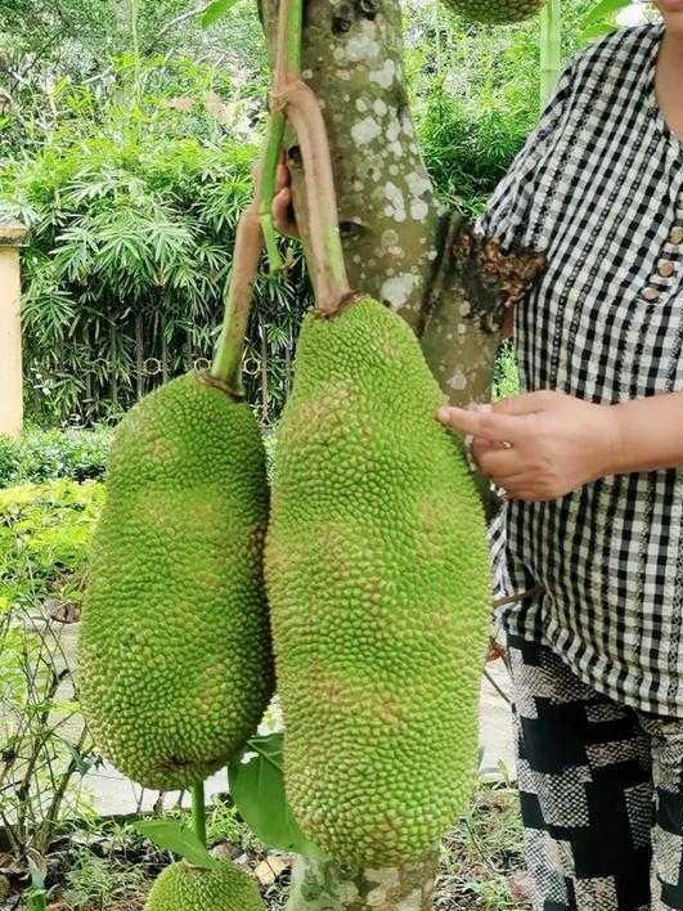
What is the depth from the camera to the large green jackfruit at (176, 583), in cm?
96.0
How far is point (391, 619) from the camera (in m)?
0.92
